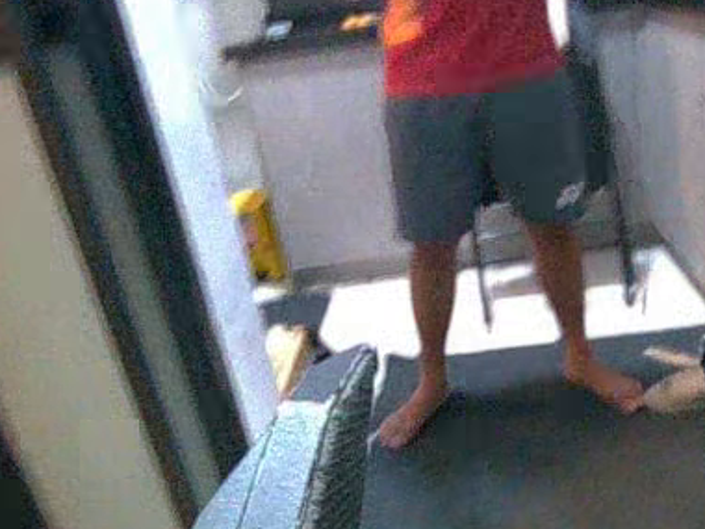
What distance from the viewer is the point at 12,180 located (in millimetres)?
905

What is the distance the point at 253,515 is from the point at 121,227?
935 mm

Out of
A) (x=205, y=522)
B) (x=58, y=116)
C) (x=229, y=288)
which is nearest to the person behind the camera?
(x=205, y=522)

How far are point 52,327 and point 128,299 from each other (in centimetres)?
9.5

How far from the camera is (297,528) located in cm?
7.5

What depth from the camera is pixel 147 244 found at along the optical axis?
100.4 cm

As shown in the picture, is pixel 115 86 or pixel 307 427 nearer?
pixel 307 427

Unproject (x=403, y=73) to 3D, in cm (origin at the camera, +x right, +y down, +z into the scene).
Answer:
(9.2, -34.2, 135.6)

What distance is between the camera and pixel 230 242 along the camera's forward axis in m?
1.198

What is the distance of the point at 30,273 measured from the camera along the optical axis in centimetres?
93.5

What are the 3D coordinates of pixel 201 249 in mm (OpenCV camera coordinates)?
(-207, -20, 1077)

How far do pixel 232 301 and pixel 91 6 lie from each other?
1.467 ft

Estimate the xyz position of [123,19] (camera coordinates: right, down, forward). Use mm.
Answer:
(-279, -300, 966)

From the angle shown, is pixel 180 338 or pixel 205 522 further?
pixel 180 338

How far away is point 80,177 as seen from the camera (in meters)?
0.888

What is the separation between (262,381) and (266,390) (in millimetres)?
17

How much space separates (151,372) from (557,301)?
2.790ft

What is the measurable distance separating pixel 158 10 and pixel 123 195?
282 mm

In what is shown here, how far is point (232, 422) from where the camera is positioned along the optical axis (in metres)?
1.112

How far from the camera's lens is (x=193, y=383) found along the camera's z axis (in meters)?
1.071

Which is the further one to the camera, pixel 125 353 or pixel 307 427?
pixel 125 353

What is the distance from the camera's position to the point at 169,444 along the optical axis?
994 mm

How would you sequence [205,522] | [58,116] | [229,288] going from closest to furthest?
1. [205,522]
2. [58,116]
3. [229,288]
